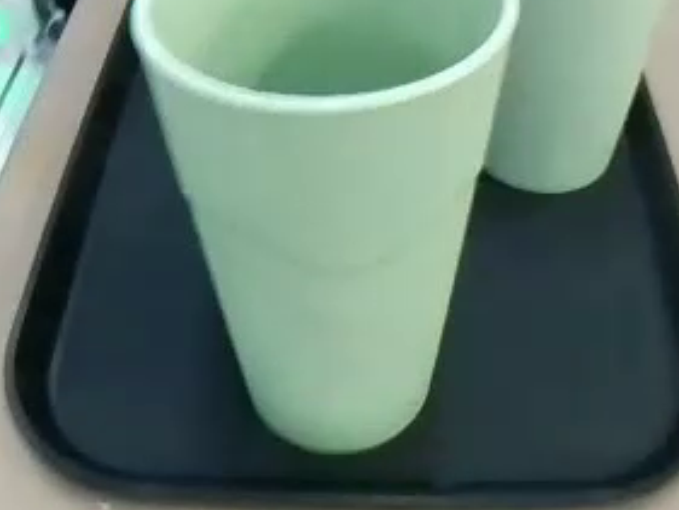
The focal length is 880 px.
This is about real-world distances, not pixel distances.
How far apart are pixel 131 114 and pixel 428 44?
208mm

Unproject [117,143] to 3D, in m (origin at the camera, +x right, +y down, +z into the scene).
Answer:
(-0.097, -0.049, 0.376)

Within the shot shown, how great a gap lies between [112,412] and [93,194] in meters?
0.10

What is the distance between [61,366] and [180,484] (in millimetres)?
70

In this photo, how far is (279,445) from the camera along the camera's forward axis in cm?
27.5

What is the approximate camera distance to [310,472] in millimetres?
267

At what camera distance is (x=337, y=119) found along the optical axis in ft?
0.52

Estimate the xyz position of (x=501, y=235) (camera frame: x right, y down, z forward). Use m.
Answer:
(0.060, -0.007, 0.325)

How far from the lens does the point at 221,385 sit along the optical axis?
29.0 cm

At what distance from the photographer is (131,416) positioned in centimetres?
28.5

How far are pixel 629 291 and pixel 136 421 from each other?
0.18 m

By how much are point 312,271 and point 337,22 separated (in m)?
0.07

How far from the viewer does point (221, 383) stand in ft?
0.95

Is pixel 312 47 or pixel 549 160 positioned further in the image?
pixel 549 160

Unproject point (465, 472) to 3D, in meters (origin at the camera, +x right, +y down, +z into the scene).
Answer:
(0.039, 0.067, 0.264)

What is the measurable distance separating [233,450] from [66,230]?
117 mm

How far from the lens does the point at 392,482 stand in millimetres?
263

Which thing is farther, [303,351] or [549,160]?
[549,160]

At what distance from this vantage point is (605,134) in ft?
1.05

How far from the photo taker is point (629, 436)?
26.7cm
